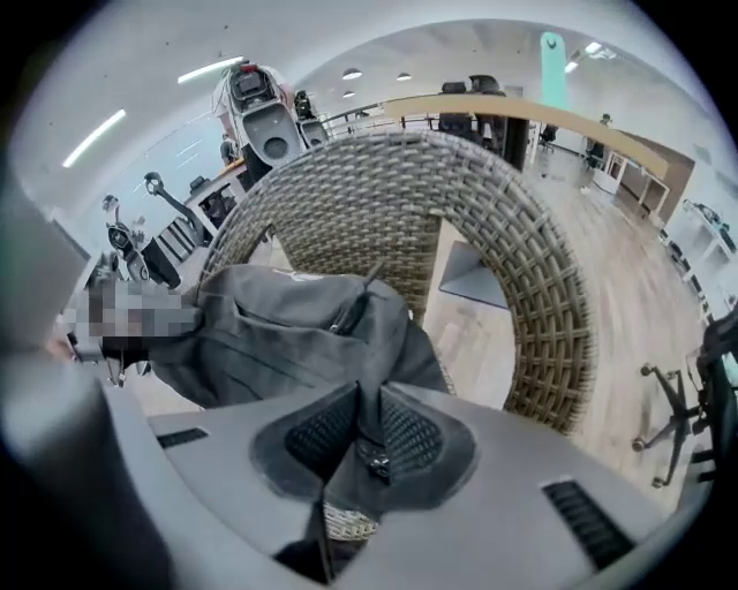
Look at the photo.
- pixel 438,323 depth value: 29.0in
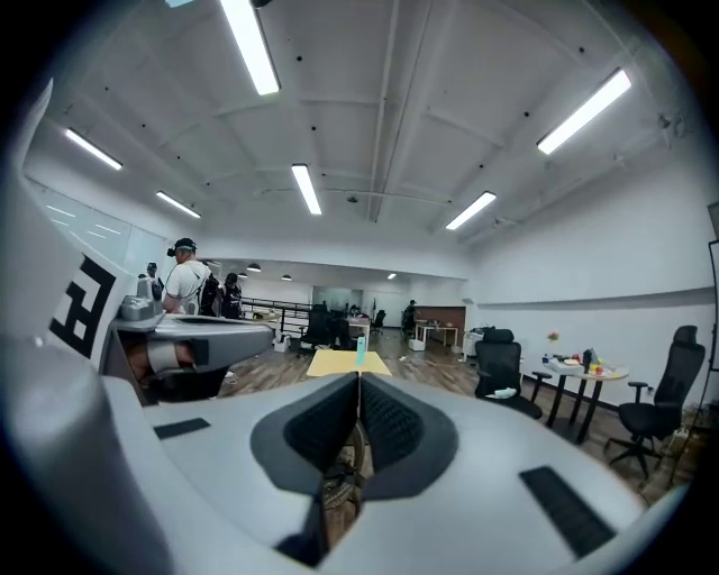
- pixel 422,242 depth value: 167.3in
